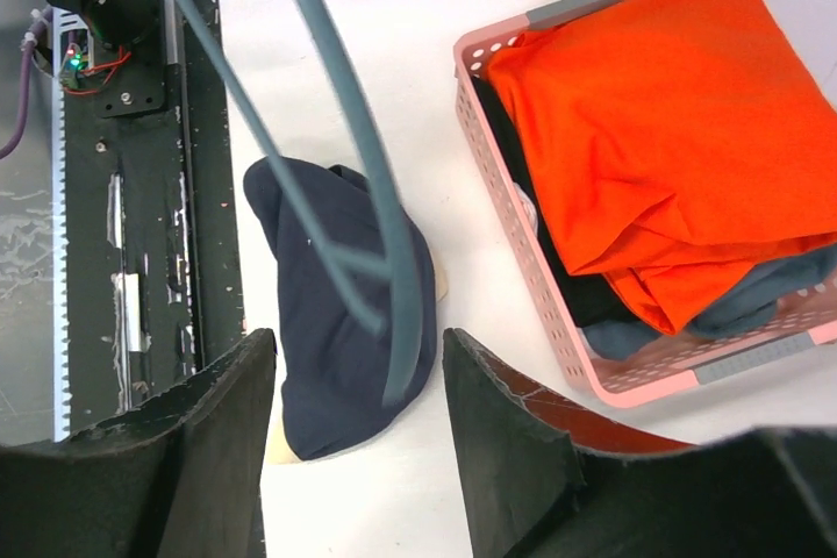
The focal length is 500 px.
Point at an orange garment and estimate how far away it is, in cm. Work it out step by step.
Pixel: (693, 145)
Edge pixels: (542, 213), (806, 71)
Size in the image = √((806 - 542)² + (213 - 71)²) = 300 px
True size ≈ 19.2 cm
Depth = focal length × true size / size in the image = 500 × 19.2 / 300 = 32.0 cm
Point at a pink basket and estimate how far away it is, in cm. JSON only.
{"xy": [679, 363], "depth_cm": 35.5}
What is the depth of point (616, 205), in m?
0.34
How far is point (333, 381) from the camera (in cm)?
36.3
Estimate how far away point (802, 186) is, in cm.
31.2
